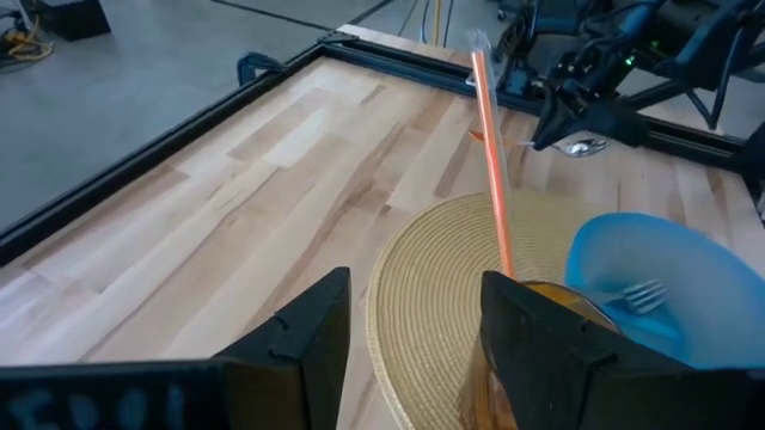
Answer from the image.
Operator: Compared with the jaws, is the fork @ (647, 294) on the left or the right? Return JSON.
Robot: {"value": "right"}
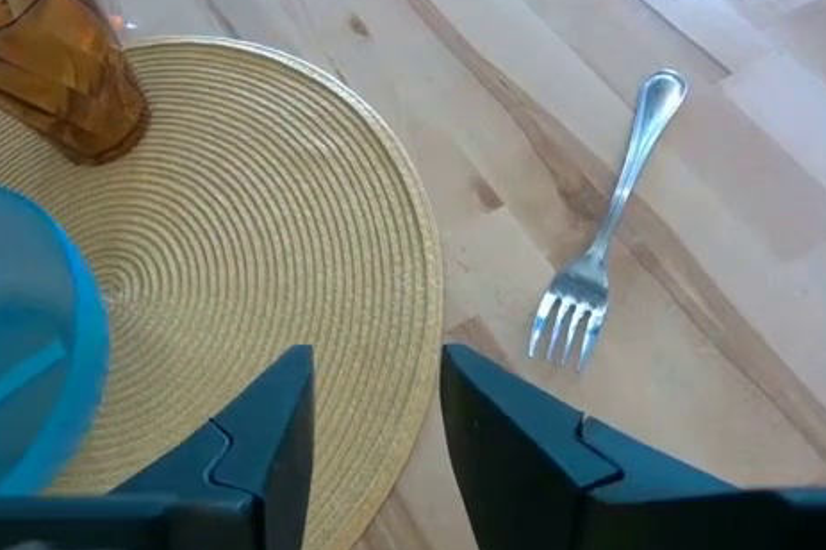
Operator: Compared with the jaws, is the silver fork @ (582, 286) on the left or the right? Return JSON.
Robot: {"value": "right"}
